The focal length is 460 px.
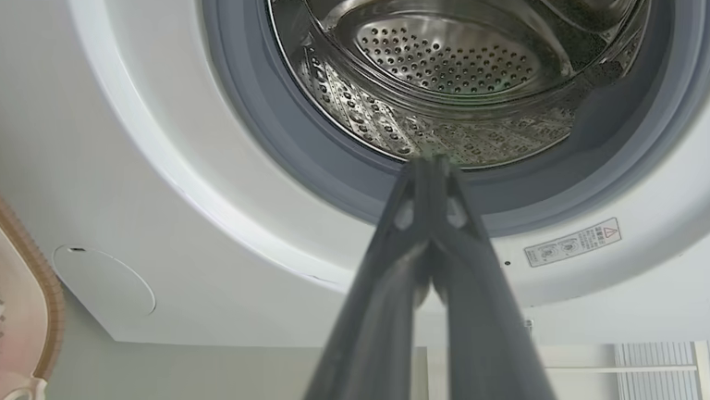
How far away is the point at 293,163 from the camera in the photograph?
39.0 centimetres

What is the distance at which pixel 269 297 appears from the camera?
0.483 m

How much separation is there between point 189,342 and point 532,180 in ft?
1.392

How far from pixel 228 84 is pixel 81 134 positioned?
0.133m

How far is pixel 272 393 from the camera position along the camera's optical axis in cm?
97.3

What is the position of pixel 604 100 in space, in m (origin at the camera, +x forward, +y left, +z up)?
(0.337, -0.200, 0.079)

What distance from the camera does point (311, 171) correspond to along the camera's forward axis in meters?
0.392

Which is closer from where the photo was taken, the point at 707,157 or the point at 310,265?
the point at 707,157

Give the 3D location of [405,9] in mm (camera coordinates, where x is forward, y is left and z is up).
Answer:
(658, -72, 283)

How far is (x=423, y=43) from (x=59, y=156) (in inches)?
19.05

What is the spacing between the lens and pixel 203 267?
1.555ft

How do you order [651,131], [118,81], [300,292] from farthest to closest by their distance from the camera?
[300,292] > [118,81] > [651,131]

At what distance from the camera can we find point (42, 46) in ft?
1.159

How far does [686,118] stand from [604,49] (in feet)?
1.251

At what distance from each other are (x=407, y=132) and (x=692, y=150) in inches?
17.72

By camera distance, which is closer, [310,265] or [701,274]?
[701,274]

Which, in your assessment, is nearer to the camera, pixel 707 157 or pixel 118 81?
pixel 707 157

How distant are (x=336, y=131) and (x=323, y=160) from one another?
5.8cm

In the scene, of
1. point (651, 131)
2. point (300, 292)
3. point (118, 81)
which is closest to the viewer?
point (651, 131)

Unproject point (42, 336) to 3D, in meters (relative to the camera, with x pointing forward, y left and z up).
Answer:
(0.417, 0.244, -0.106)

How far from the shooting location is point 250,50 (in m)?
0.344

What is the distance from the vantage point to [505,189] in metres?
0.390

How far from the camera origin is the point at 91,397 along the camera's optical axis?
62.4cm
